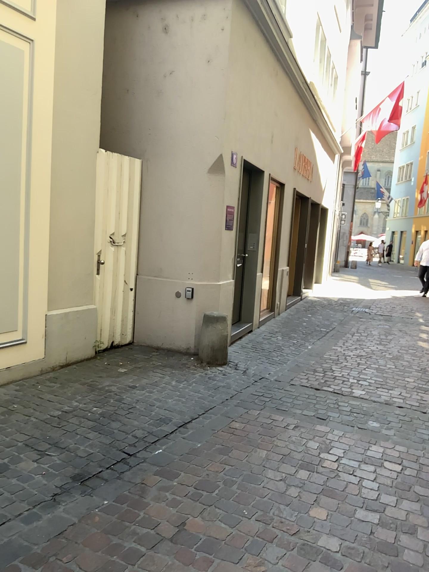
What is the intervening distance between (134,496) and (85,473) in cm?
38

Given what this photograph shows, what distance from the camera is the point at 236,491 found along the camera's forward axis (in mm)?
2625

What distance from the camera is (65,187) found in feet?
14.7

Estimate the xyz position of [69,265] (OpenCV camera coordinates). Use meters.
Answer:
(-1.42, -0.18, 4.63)

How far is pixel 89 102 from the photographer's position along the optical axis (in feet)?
15.3

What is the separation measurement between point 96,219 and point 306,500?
3.46 m

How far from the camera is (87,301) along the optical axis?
16.1 feet

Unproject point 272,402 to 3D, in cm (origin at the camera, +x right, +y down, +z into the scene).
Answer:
(50, 102, 415)

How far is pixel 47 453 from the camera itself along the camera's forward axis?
2.93 meters

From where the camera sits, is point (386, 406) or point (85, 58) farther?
point (85, 58)

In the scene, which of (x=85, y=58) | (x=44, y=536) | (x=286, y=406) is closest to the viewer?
(x=44, y=536)

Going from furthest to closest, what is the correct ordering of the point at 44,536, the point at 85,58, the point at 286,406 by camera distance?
the point at 85,58, the point at 286,406, the point at 44,536

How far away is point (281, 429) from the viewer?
3555 millimetres

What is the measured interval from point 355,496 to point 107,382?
2399 millimetres

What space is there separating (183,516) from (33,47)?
3.71 m

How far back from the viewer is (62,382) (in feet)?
13.7

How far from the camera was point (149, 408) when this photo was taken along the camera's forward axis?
378 centimetres

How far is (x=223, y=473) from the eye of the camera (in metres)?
2.82

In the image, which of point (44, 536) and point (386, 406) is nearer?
point (44, 536)

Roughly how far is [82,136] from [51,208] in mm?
813

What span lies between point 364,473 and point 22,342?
9.59ft

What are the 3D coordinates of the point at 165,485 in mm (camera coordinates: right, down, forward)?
(-278, 1112, 2654)

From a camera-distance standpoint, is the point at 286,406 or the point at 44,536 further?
the point at 286,406
